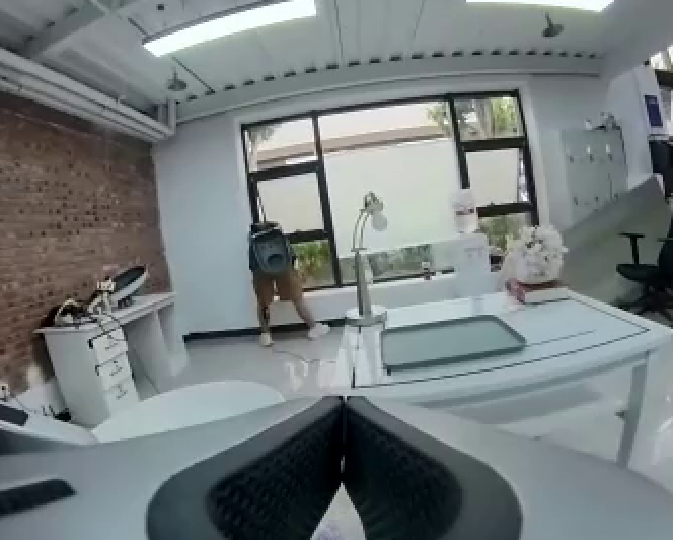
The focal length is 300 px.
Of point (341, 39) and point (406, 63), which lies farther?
point (406, 63)

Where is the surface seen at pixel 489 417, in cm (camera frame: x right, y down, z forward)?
(36.0, 35.5, 64.4)

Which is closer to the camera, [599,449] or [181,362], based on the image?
[599,449]

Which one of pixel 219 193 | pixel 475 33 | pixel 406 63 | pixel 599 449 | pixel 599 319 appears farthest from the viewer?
pixel 219 193

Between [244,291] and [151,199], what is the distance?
157.9cm

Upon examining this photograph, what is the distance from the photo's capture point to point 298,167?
3.56 m

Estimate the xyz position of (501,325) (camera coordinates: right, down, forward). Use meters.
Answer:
(0.444, 0.155, 0.755)

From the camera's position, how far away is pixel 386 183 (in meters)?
3.48

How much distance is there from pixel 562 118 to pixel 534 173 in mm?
778

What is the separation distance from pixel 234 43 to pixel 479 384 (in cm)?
304.8

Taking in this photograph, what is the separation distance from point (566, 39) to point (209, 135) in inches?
168.07

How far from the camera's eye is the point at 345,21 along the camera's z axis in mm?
2144

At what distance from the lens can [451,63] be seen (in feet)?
9.34

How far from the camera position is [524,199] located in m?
3.38

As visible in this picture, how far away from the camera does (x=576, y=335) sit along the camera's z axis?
60.0 cm

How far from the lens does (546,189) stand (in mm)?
3042

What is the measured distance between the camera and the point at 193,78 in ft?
8.84

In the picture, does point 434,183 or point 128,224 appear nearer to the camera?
point 128,224

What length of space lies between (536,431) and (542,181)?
11.343ft

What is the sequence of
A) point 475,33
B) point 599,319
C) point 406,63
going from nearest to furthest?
point 599,319 < point 475,33 < point 406,63

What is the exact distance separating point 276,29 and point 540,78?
3093 mm

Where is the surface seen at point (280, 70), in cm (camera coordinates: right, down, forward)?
(-61.9, -213.8, 288.0)

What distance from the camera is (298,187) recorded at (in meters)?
3.60
